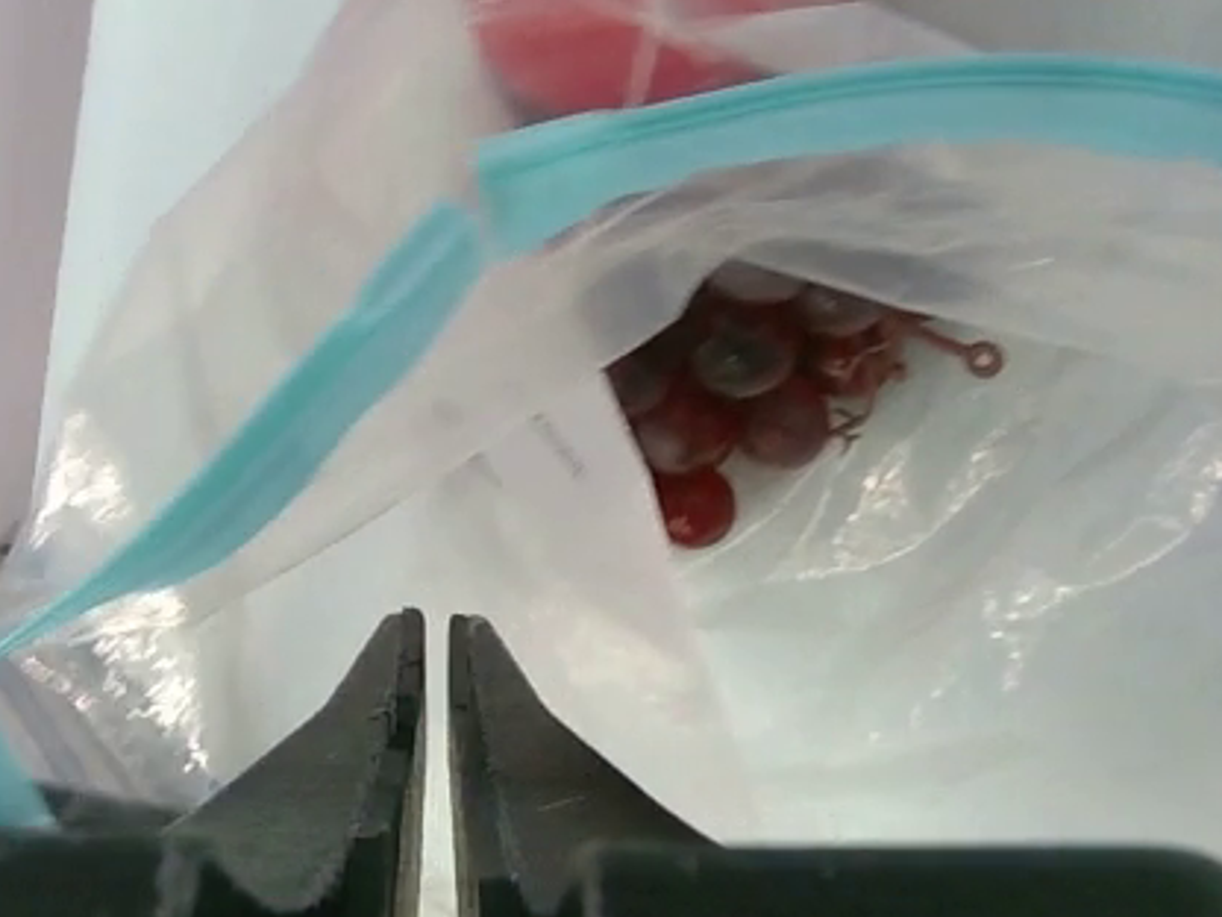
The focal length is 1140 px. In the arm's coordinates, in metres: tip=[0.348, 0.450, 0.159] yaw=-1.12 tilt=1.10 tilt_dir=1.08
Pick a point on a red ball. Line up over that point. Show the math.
Red ball: at (697, 498)
Where the gripper would land: (952, 546)
Error right in the picture ≈ -0.042 m
Error up in the picture ≈ 0.010 m
Picture right, in the arm's axes = (cos(yaw), sin(yaw)) = (cos(-1.12), sin(-1.12)) = (0.436, -0.900)
Picture up, in the arm's axes = (-sin(yaw), cos(yaw)) = (0.900, 0.436)
Move = error right × picture right + error up × picture up = -0.042 × (0.436, -0.900) + 0.010 × (0.900, 0.436) = (-0.009, 0.042) m
Target = tip + move = (0.348, 0.450) + (-0.009, 0.042) = (0.339, 0.492) m
Distance to move = √((-0.009)² + 0.042²) = 0.043 m
Lined up already (within 0.02 m)? 0.043 ≥ 0.02, so no
